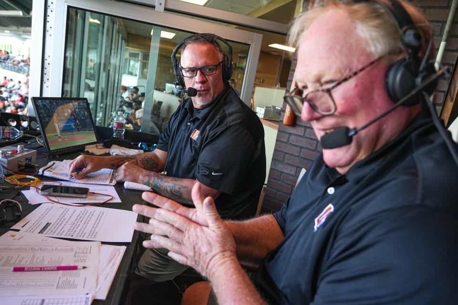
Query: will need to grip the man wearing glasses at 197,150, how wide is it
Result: around 0.62 meters
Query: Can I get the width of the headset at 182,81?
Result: around 0.21 meters
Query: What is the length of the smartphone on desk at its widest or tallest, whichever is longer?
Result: around 0.13 meters
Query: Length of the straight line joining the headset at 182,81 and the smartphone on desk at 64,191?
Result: around 0.61 meters
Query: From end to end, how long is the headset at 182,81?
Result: around 0.52 meters
